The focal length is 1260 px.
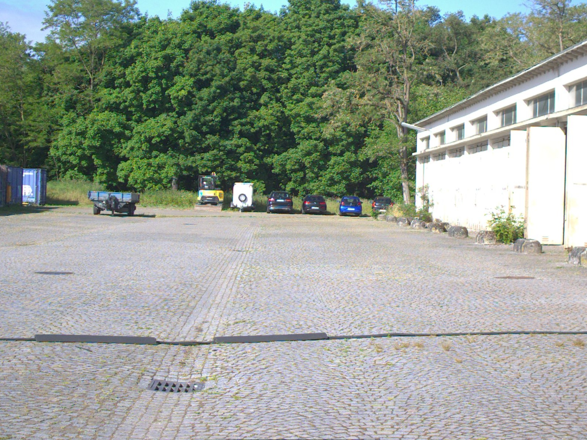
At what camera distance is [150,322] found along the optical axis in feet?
48.5

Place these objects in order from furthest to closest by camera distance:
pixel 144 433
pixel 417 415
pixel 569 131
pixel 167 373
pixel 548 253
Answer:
pixel 569 131
pixel 548 253
pixel 167 373
pixel 417 415
pixel 144 433

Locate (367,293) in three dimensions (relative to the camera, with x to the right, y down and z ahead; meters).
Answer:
(1.16, 1.13, 19.59)

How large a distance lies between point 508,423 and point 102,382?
3515 mm

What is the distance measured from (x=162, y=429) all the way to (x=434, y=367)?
3.54m

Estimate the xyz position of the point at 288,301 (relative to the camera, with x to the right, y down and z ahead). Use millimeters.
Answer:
(-68, 1167, 18075)

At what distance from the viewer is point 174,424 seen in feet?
28.9

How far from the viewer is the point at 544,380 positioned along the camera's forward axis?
10.6 meters

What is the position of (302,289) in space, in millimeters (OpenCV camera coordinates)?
(149, 1105, 20174)

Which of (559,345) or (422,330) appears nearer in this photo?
(559,345)

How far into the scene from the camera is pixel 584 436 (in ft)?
26.7

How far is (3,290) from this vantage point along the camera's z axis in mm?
18443

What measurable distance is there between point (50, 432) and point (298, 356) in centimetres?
428

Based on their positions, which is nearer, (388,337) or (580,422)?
(580,422)

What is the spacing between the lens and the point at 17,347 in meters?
12.1

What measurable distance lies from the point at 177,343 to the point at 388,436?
5362 millimetres

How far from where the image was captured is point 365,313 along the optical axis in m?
16.3

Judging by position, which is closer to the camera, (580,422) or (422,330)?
(580,422)

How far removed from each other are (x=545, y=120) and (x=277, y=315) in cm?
2570

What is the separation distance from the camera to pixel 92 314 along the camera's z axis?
1533 cm

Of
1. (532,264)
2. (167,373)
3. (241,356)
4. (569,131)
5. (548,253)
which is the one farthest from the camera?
(569,131)

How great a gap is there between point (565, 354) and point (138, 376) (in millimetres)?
4146

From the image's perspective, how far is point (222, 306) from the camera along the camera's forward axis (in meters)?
17.5
